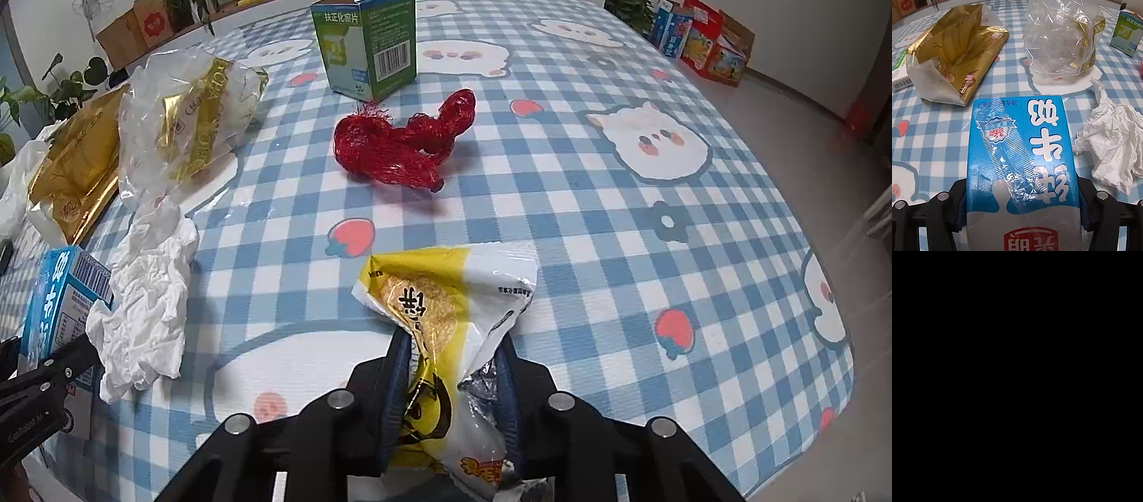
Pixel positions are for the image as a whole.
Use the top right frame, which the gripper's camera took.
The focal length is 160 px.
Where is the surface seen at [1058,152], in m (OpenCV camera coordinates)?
(0.024, 0.016, 0.087)

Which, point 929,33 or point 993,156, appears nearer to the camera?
point 993,156

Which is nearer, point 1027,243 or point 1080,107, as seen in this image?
point 1027,243

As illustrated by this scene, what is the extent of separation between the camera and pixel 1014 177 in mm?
82

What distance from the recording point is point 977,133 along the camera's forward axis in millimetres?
96

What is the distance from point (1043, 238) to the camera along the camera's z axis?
0.212 ft

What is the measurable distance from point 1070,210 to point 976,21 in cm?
24.7

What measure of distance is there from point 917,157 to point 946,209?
93 millimetres

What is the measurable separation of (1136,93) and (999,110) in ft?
0.604

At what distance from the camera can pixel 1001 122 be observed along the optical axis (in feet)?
0.323

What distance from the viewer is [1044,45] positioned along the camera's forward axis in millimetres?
150

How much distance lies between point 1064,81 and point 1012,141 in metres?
0.116

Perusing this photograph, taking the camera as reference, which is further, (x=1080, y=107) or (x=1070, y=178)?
(x=1080, y=107)

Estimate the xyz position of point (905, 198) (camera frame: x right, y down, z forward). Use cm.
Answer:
(-11.0, 7.1, 11.2)

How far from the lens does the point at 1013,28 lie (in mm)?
245

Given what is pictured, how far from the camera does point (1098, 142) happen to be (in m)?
0.109

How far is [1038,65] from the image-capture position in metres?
0.167

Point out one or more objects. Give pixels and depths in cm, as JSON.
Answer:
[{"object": "blue-and-white milk carton", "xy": [1022, 165], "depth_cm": 8.5}]
